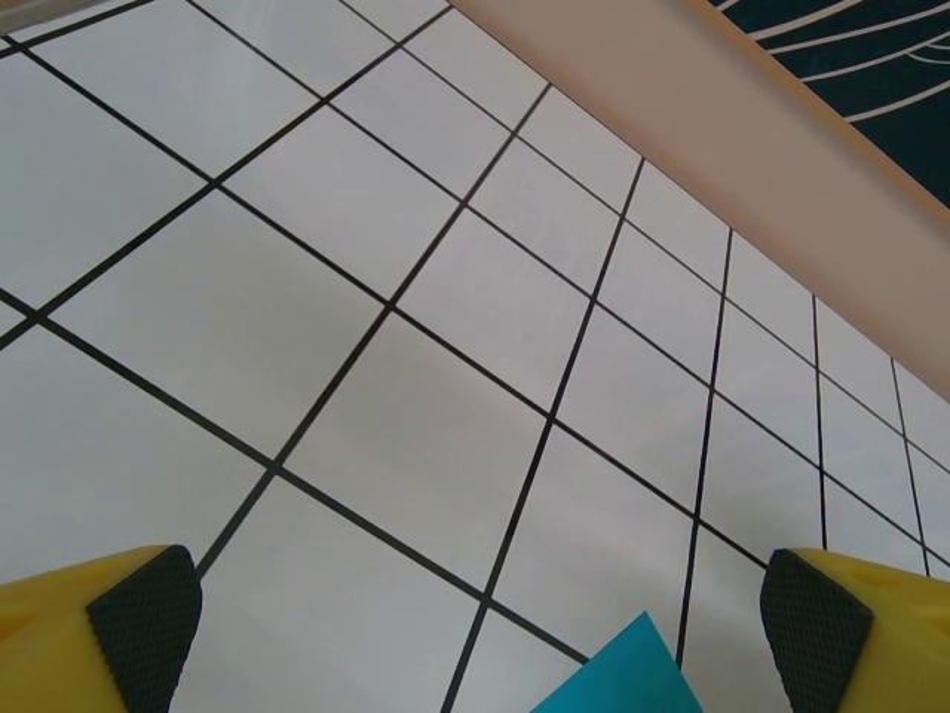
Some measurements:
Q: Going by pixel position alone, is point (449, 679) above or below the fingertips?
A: Below.
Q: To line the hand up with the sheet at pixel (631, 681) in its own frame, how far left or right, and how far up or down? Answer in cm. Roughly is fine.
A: 7 cm right, 16 cm down.
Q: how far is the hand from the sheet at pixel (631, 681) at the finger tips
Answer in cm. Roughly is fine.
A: 20 cm.
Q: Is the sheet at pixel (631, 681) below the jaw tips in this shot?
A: Yes.
